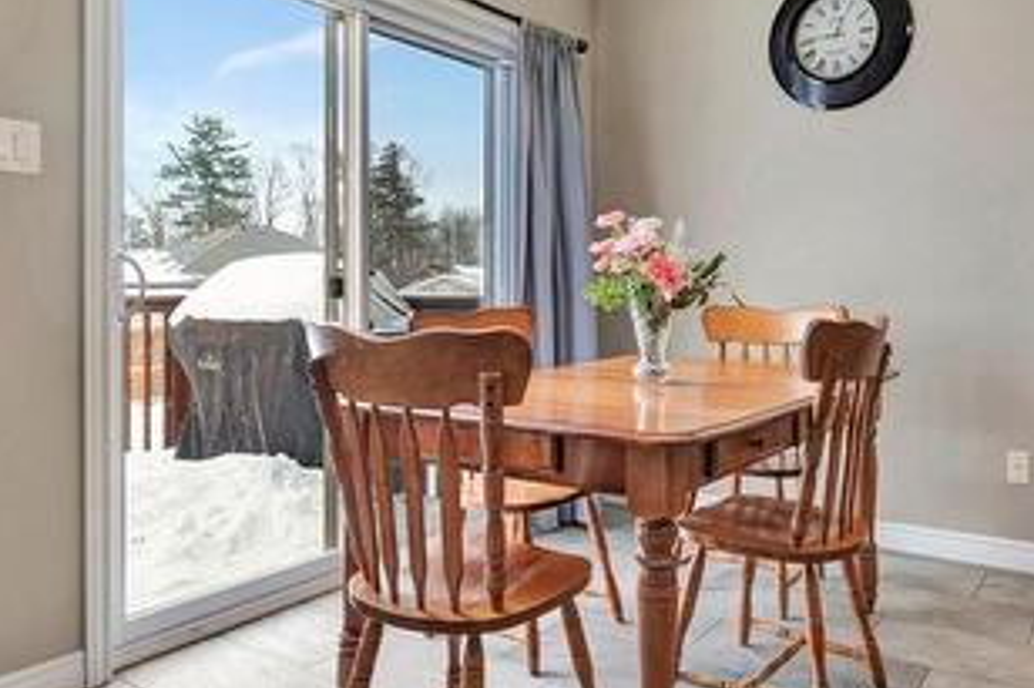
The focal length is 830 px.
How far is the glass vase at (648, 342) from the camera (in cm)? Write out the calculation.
Endpoints: (647, 306), (647, 379)
True size ≈ 19.3 cm
Apparent size = 379 − 306 = 73 px
Depth = focal length × true size / apparent size = 830 × 19.3 / 73 = 219.4 cm
